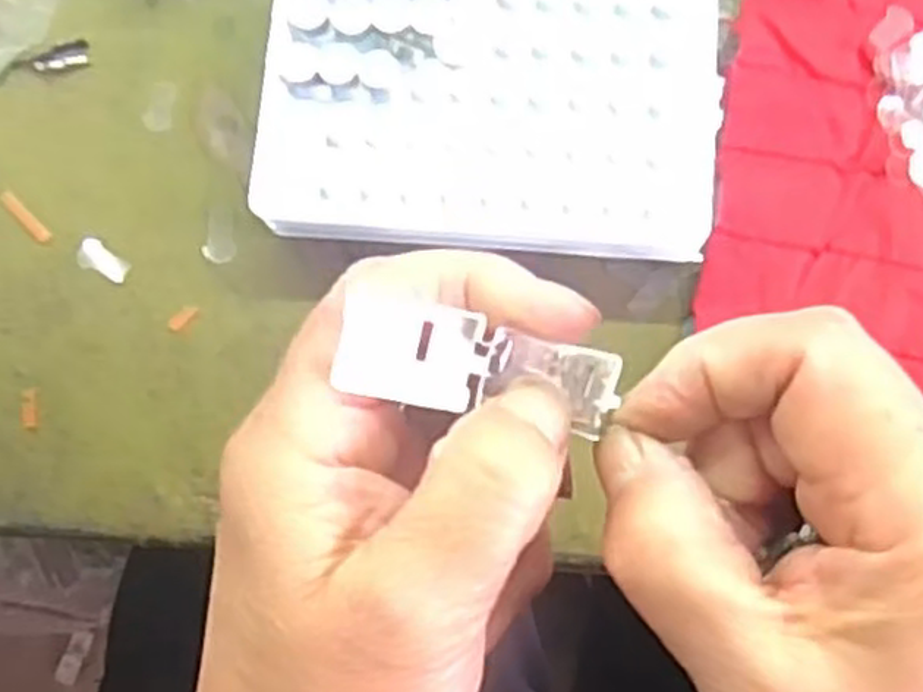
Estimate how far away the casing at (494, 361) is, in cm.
19.3
